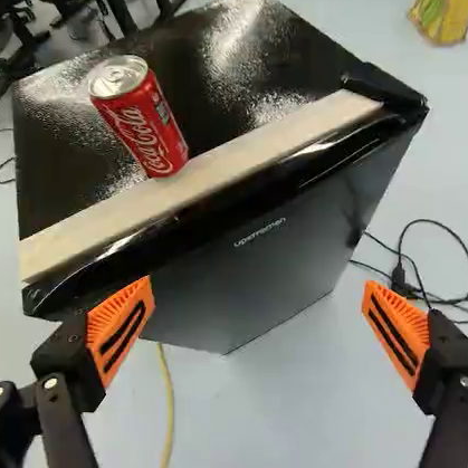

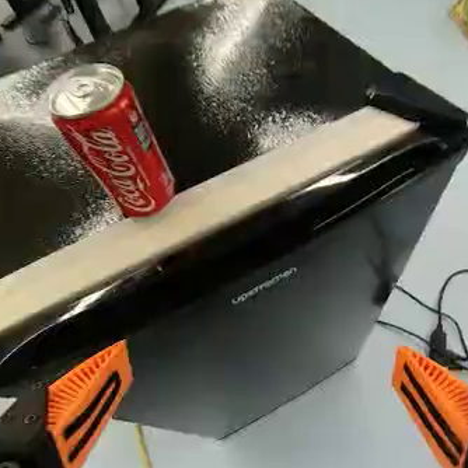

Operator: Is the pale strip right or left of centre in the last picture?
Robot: left
